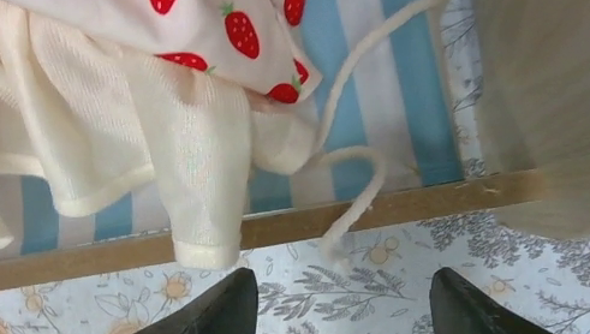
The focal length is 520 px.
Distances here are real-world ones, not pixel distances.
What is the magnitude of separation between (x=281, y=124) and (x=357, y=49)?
0.187 ft

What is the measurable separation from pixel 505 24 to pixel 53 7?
0.531ft

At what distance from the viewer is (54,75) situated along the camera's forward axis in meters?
0.20

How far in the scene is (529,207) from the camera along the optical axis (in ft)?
0.65

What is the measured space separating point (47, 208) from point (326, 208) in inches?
5.61

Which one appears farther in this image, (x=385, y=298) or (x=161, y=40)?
(x=385, y=298)

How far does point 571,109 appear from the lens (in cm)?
14.6

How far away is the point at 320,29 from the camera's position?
243mm

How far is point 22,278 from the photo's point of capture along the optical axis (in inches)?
9.23

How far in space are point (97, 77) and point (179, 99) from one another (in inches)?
1.38

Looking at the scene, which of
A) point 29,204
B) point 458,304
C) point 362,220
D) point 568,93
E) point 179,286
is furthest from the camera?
point 179,286

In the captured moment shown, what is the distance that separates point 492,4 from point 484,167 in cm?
10.9

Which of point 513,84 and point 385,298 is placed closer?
point 513,84

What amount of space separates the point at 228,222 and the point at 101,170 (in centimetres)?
6.0

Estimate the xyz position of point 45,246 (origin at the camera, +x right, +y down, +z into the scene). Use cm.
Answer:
(-11.9, 3.9, 25.9)

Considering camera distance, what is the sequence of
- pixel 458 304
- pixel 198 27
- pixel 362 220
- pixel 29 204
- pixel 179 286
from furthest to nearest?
pixel 179 286 → pixel 29 204 → pixel 362 220 → pixel 198 27 → pixel 458 304

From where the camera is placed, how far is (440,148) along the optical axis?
0.22 metres

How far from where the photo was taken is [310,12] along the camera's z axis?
0.24m

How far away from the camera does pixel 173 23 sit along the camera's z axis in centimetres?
17.5

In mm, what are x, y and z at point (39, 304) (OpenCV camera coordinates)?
(-176, 96, 369)

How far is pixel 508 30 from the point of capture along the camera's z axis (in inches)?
7.96

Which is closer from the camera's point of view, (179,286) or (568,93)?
(568,93)

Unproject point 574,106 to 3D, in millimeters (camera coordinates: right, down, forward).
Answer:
(80, -17, 143)
